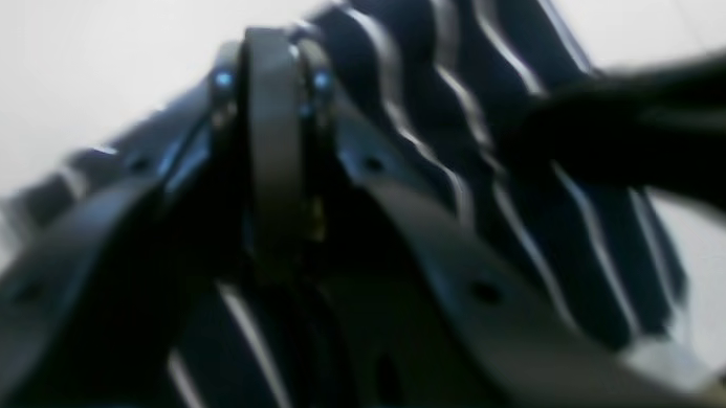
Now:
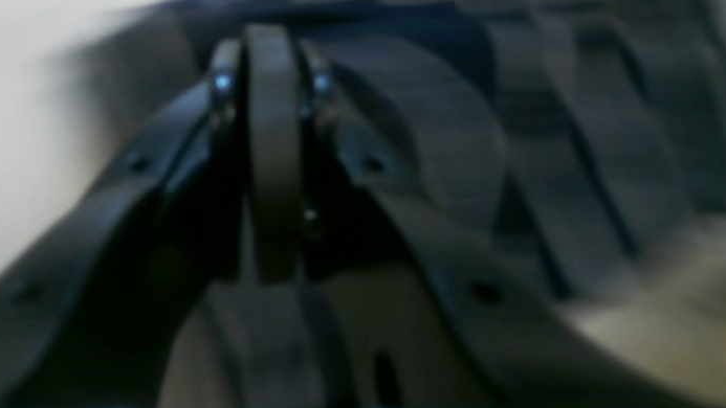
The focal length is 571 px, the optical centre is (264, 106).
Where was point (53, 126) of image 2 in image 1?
hidden
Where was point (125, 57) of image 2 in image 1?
hidden
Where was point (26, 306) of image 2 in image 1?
on the gripper
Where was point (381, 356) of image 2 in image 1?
on the gripper
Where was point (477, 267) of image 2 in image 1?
on the gripper
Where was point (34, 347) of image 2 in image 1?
on the gripper
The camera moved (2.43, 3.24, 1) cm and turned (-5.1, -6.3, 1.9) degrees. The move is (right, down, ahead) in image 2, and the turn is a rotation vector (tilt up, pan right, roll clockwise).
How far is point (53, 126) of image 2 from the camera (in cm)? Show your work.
Same point in image 1: hidden, so can't triangulate
Depth by eye ≈ 20.6 cm
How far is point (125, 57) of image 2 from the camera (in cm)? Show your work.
Same point in image 1: hidden, so can't triangulate
Depth by eye ≈ 21.2 cm
